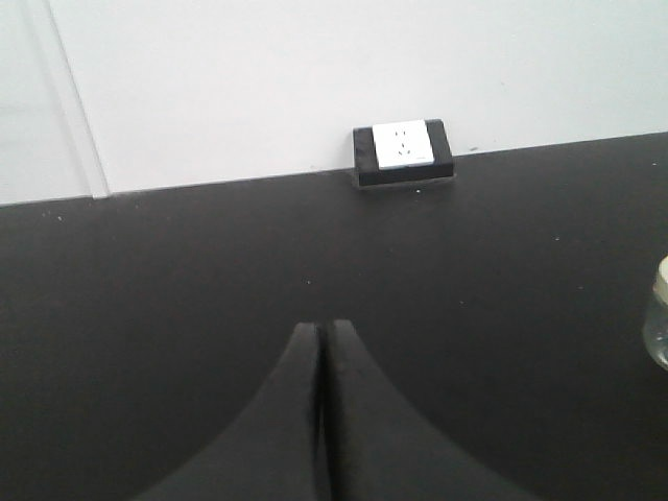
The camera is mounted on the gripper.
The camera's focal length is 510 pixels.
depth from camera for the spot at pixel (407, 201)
~73.2 cm.
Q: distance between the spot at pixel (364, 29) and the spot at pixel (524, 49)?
~25.1 cm.
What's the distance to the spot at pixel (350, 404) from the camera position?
~8.1 cm.
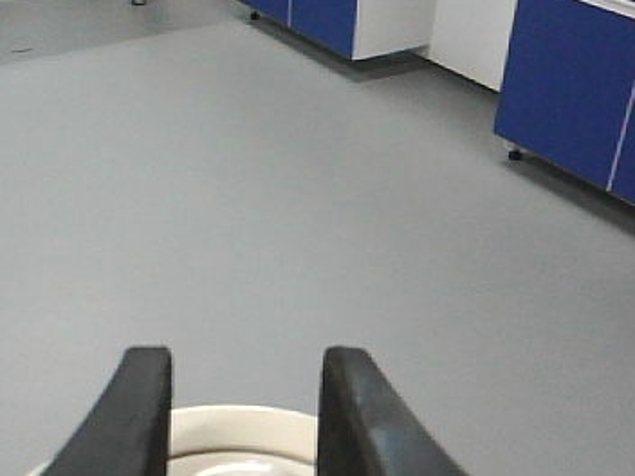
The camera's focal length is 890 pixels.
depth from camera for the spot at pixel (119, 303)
~186.0 cm.
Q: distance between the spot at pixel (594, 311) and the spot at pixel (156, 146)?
~125.3 cm.
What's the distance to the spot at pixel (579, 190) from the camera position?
~243.5 cm.
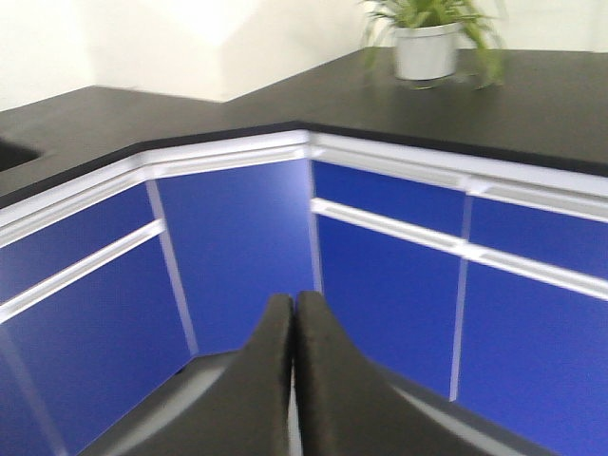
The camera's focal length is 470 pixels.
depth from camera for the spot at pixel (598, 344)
~83.9 cm.
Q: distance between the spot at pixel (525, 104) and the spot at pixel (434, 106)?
~17.5 cm.
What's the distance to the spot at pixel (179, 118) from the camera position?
~116.5 cm.
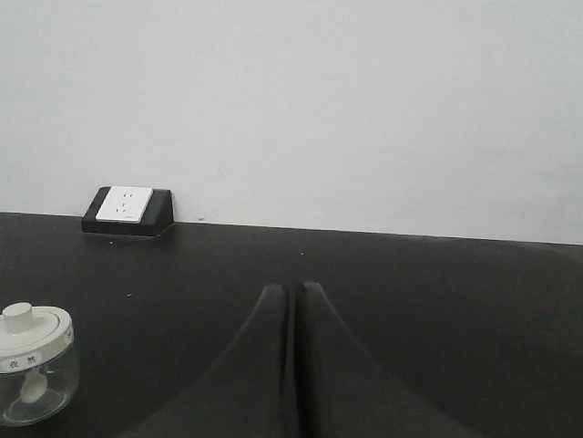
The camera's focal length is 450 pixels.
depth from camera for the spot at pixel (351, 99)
~82.1 cm.
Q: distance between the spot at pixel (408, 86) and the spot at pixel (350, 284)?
~37.2 cm.
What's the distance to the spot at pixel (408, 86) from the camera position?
~80.3 cm.
